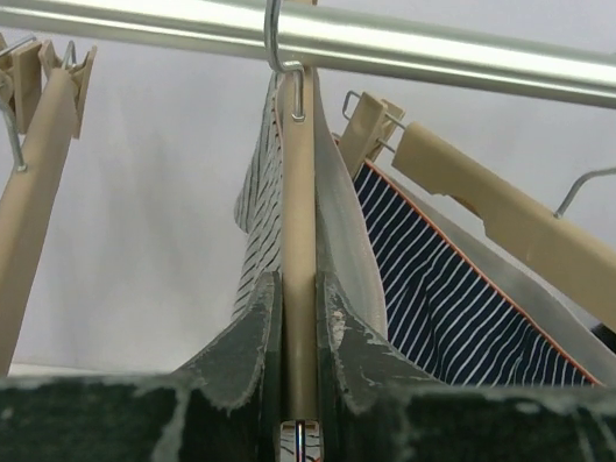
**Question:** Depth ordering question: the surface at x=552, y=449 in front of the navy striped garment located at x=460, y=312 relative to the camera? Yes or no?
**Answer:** Yes

